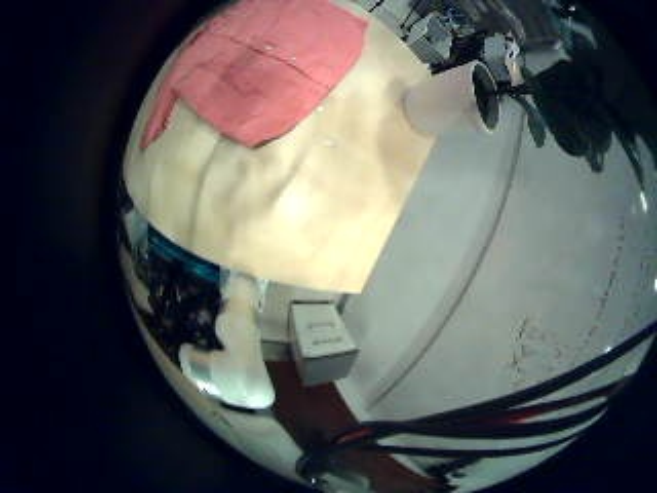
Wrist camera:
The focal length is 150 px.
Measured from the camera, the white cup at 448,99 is 27.1 centimetres away.
